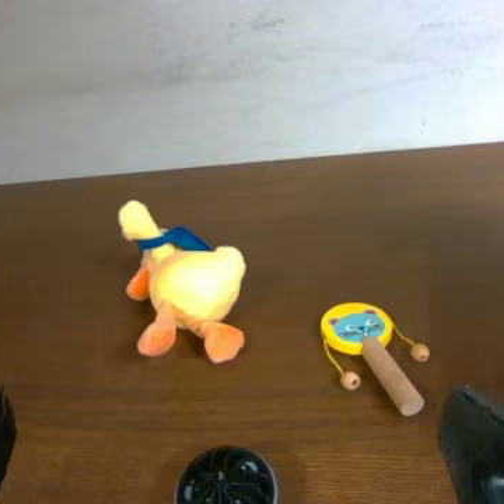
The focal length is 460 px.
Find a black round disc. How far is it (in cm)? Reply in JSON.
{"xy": [226, 476], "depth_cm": 23.5}
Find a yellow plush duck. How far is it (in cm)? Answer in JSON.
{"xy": [189, 279], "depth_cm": 33.5}
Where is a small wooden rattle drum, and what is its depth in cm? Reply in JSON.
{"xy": [357, 324], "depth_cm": 32.9}
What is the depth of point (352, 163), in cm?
58.1
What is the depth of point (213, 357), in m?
0.324
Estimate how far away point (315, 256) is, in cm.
42.4
